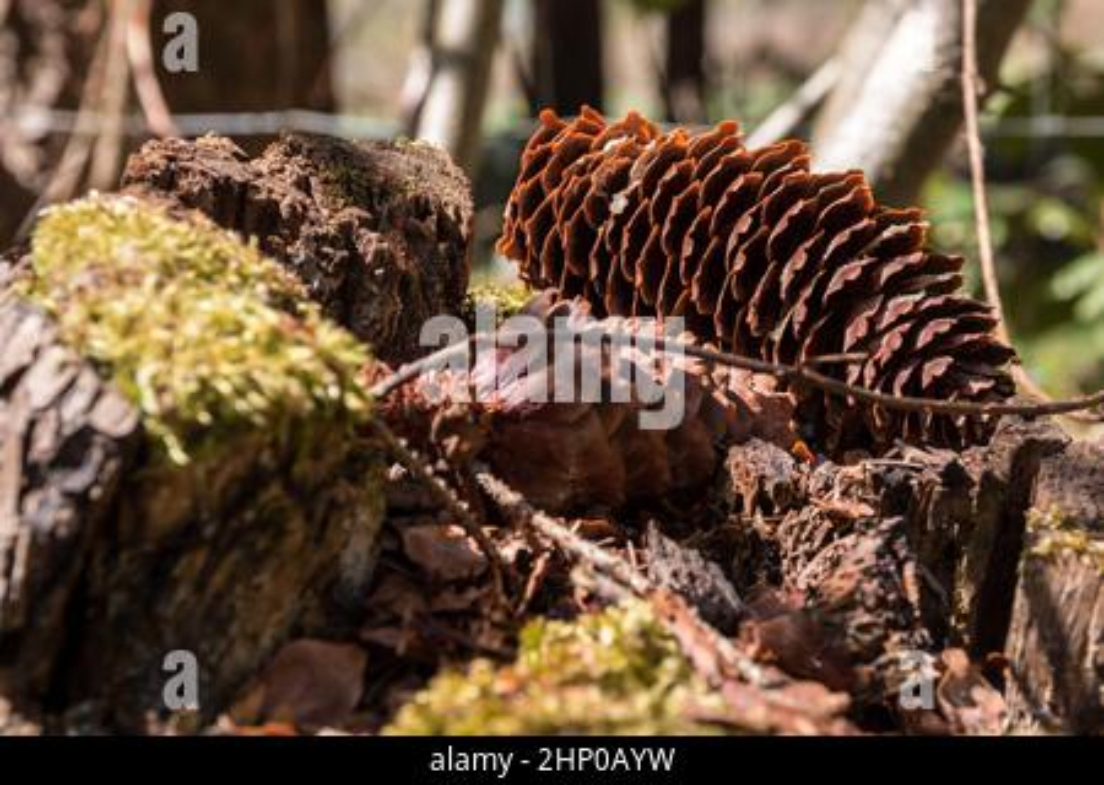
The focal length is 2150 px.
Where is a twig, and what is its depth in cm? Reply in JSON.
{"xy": [634, 585], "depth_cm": 42.1}
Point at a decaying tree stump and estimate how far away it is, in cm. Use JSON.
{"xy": [337, 222], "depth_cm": 47.9}
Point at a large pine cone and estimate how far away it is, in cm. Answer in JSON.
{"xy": [759, 266], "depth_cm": 51.1}
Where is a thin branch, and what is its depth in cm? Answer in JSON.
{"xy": [445, 501], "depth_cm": 42.1}
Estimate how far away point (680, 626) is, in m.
0.411
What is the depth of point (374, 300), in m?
0.478
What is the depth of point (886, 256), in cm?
50.8
